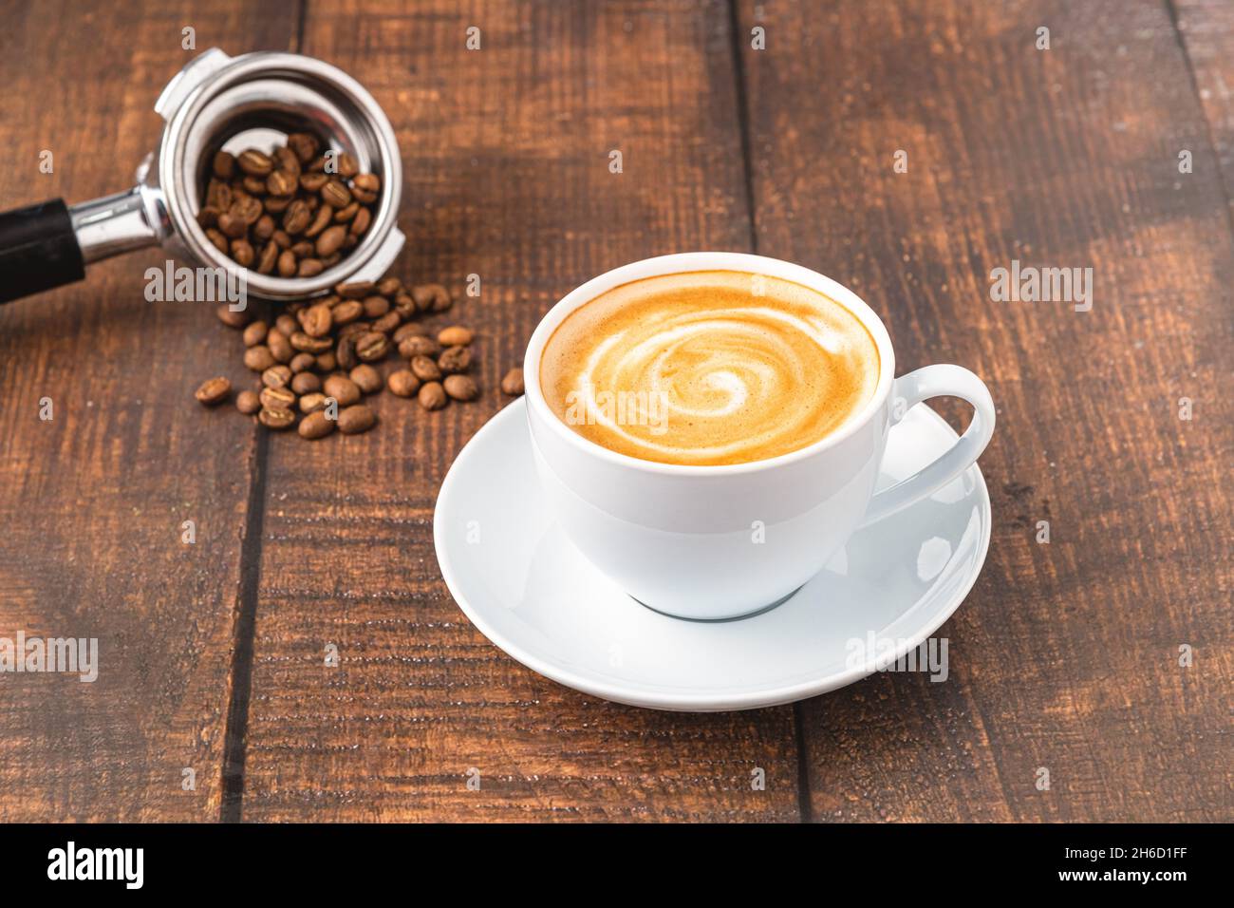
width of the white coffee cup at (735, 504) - 9 centimeters
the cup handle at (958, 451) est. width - 3 centimeters
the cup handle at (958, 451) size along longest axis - 5 centimeters
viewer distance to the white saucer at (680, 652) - 56 centimeters
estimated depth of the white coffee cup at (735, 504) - 53 centimeters
